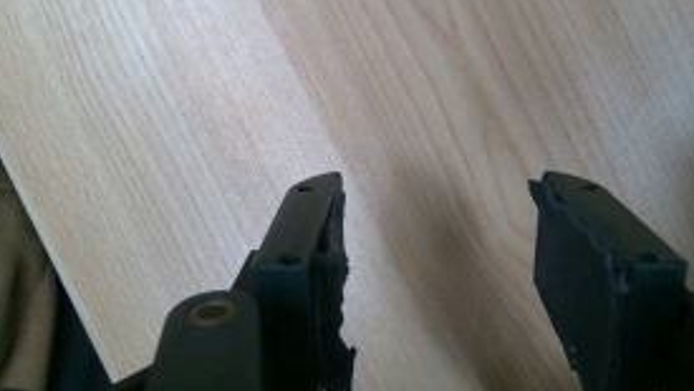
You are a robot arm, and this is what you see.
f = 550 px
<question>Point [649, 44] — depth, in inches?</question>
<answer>4.9 inches</answer>
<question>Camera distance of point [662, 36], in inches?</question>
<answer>4.8 inches</answer>
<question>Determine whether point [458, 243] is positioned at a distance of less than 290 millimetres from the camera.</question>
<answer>Yes</answer>
